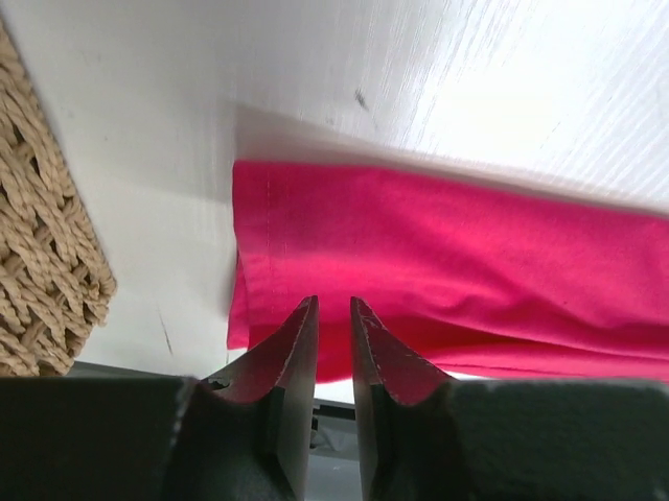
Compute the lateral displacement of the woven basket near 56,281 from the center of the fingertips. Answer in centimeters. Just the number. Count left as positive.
11.6
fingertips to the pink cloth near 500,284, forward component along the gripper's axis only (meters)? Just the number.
0.020
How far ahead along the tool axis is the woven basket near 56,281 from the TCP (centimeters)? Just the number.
1.8
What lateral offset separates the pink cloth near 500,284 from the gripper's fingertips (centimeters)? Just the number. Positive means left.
-7.1
